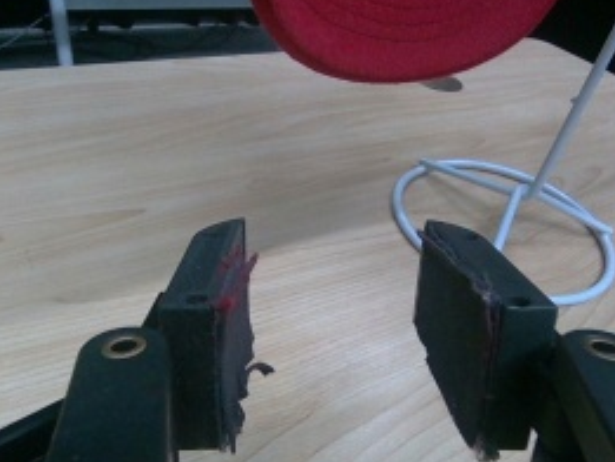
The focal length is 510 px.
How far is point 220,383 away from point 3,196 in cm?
24.8

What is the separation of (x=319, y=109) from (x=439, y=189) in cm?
12.3

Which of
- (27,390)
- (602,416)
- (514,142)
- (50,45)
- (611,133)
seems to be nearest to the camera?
(602,416)

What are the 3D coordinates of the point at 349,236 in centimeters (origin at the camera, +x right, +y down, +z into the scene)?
(2.4, 0.4, 29.2)

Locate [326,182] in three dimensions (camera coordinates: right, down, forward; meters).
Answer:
(0.012, -0.031, 0.331)

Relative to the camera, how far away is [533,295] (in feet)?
0.25

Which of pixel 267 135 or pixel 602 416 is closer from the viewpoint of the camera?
pixel 602 416

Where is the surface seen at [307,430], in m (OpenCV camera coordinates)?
(0.000, 0.077, 0.195)

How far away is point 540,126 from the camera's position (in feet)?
1.50

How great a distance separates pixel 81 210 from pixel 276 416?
156 mm

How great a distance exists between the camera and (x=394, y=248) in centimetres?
29.0

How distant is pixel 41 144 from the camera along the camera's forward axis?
311mm

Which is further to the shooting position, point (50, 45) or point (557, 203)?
point (50, 45)

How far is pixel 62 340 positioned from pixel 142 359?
16.3 centimetres

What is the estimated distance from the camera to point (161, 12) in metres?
2.00

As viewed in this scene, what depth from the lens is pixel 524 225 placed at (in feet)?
1.08

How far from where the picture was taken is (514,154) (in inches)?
15.99

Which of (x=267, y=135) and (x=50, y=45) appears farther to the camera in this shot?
(x=50, y=45)

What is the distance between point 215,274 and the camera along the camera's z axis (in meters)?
0.08

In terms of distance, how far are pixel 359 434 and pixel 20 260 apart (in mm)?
174

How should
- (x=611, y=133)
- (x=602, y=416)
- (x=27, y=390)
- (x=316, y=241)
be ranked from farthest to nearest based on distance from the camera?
(x=611, y=133)
(x=316, y=241)
(x=27, y=390)
(x=602, y=416)

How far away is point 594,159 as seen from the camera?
1.391 feet

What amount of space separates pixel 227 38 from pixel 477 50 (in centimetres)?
208.1
